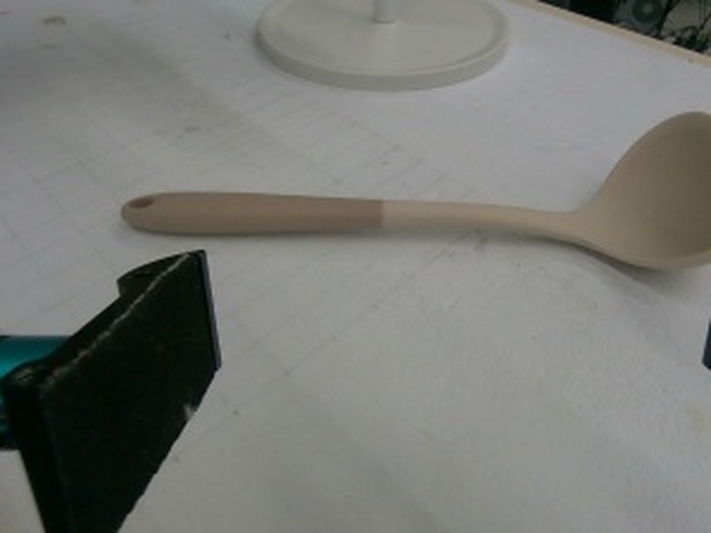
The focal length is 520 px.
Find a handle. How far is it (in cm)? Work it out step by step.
Pixel: (174, 212)
Opposite edges: (122, 212), (381, 212)
Span in pixels = 381 - 122 = 259 px
Actual span: about 12.6 cm
Distance from the camera = focal length * actual span / span in pixels = 520 * 12.6 / 259 = 25.3 cm
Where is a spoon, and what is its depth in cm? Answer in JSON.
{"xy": [676, 205], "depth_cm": 24.1}
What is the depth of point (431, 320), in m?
0.22
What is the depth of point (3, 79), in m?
0.37
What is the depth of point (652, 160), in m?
0.26
